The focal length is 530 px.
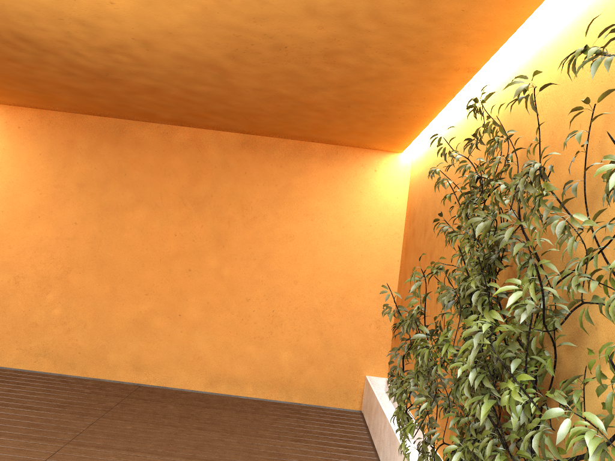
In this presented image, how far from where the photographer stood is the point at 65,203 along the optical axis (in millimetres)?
6173

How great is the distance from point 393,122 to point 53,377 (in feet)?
14.9

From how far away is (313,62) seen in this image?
3665 mm

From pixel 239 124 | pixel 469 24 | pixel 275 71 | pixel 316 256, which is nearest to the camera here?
pixel 469 24

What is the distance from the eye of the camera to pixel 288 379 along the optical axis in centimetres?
608

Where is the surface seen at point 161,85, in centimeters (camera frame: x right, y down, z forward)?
(-128, -127, 467)

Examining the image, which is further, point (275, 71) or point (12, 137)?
point (12, 137)

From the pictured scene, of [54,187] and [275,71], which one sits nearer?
[275,71]

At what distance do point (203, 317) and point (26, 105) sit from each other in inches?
125

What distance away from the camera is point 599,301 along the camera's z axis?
1.62 m

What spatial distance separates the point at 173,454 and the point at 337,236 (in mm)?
2966

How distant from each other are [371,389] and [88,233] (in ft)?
11.9

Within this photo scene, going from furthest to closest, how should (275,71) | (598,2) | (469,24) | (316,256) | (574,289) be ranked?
(316,256) → (275,71) → (469,24) → (598,2) → (574,289)

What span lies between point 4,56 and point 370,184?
3.81 m

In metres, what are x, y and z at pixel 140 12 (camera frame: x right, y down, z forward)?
(-1.00, -1.31, 3.19)

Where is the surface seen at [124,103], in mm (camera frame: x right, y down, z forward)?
(-1877, -1304, 5467)

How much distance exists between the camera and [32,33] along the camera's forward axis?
3780 millimetres

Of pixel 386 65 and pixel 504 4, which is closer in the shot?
pixel 504 4

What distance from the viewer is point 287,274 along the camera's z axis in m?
6.14

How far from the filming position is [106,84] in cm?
486

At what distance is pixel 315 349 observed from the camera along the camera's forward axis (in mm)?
6102

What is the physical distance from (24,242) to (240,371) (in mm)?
2906

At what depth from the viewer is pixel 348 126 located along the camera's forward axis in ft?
17.4
